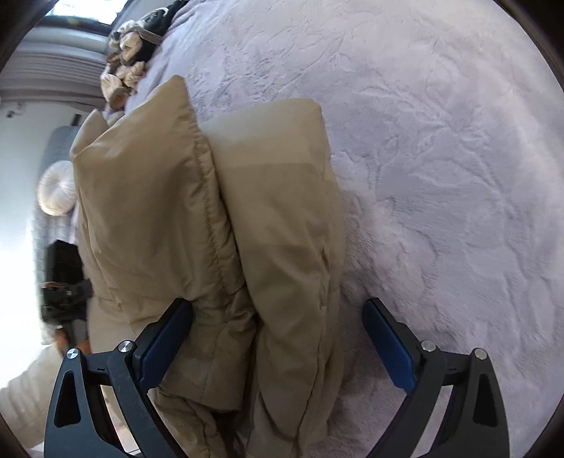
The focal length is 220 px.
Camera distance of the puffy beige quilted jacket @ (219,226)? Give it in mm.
95 mm.
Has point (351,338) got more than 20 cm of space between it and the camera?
Nope.
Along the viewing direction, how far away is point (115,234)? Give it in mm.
82 mm.
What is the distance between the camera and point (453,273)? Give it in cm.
8.8 cm.
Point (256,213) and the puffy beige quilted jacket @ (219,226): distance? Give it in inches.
0.7 in.
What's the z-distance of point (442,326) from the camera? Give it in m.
0.088 m.
